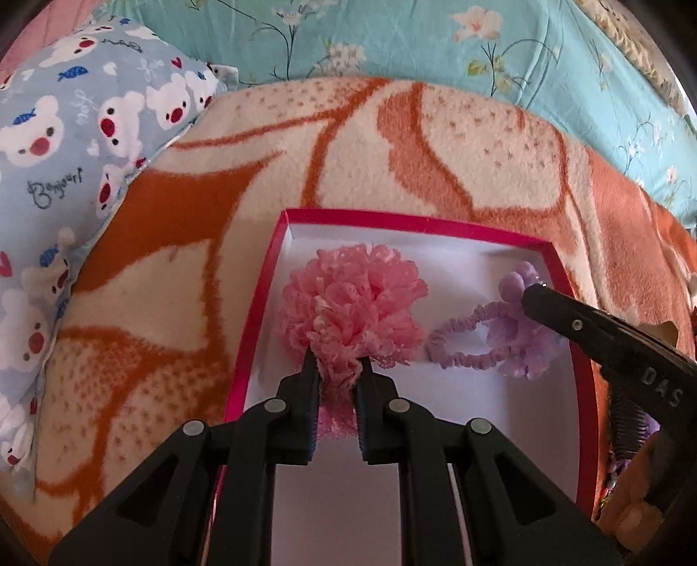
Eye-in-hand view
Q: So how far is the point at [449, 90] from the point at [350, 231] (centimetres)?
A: about 22.8 cm
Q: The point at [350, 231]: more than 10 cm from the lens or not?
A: yes
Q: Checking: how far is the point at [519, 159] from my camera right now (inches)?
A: about 9.1 in
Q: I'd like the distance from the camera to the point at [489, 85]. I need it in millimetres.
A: about 230 mm
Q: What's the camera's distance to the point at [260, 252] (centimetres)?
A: about 18.5 cm
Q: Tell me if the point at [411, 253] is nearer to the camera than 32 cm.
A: yes
